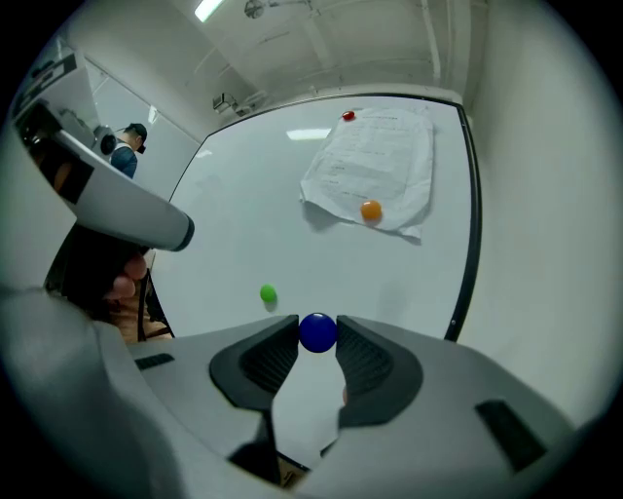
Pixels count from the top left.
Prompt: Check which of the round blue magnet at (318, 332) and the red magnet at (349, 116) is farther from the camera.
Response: The red magnet is deeper.

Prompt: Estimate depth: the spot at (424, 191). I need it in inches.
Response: Looks like 7.1 in.

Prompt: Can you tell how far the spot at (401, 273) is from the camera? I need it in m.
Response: 0.174 m, roughly.

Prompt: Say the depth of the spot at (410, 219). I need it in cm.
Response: The spot at (410, 219) sits about 18.3 cm away.

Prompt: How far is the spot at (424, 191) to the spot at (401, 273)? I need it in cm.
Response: Estimated: 12.8 cm.

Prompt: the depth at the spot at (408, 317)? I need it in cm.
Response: 15.8 cm, roughly.

